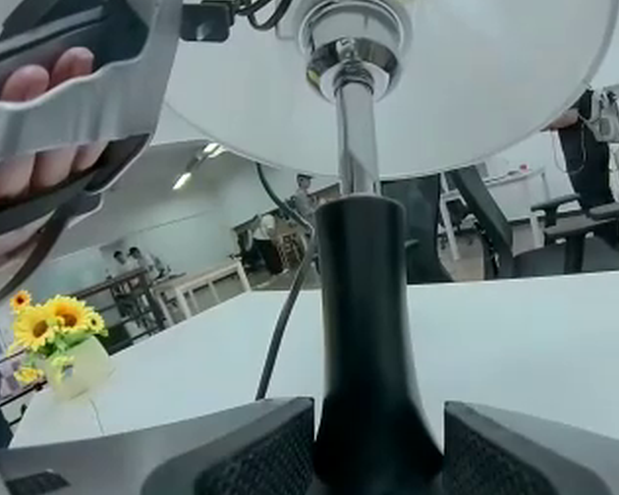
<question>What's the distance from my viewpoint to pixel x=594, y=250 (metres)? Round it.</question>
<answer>0.85 metres</answer>
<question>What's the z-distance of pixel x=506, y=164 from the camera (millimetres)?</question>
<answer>2953 millimetres</answer>
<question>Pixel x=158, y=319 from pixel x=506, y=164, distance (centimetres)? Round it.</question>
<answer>420 centimetres</answer>
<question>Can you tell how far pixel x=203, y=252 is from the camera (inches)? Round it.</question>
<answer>218 inches</answer>
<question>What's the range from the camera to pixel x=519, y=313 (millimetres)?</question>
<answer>249 millimetres</answer>
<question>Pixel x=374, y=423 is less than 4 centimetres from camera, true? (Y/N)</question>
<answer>N</answer>
